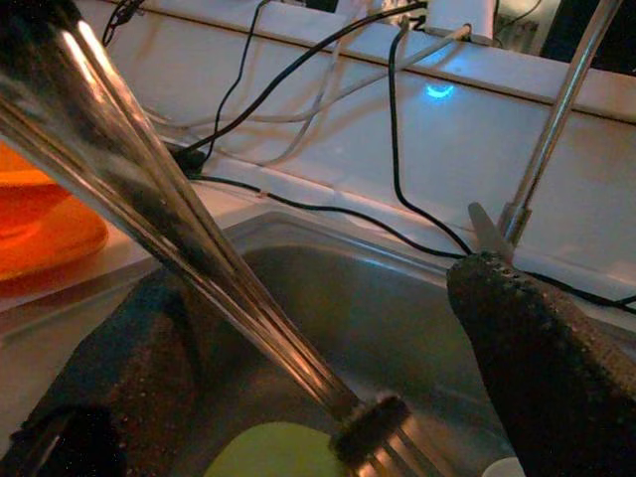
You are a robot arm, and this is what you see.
What's the camera's distance to point column 534, row 384? 6.9cm
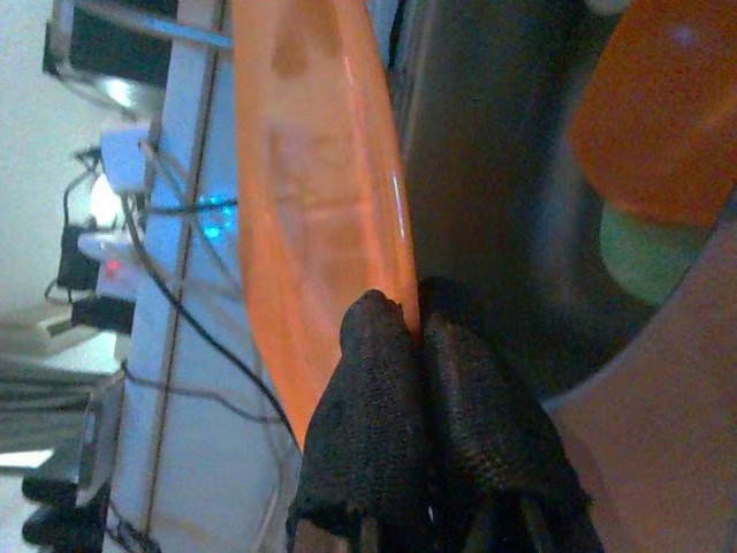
What's the camera's distance to point column 149, row 395? 49.7cm
